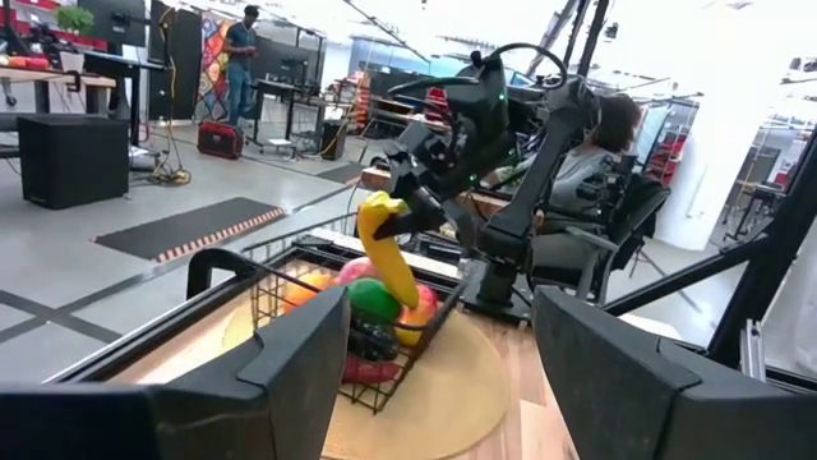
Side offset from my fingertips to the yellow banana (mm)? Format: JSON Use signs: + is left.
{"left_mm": 27}
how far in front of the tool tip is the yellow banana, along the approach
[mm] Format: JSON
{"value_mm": 366}
